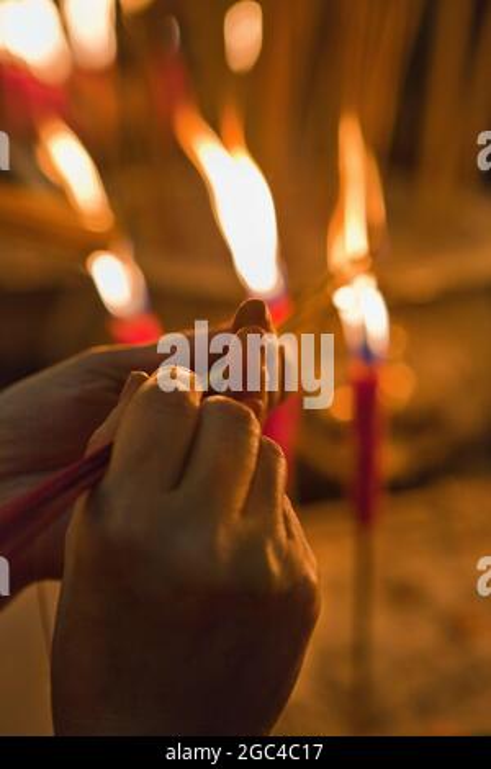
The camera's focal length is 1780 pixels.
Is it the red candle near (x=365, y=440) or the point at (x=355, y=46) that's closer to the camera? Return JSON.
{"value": "red candle near (x=365, y=440)"}
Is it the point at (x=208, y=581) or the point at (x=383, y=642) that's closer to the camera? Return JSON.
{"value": "point at (x=208, y=581)"}
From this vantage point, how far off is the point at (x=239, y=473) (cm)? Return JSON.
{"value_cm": 57.3}
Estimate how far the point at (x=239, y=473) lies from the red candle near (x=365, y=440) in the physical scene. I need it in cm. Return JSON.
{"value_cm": 24.9}
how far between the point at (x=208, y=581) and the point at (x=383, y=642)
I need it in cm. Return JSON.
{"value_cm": 54.1}
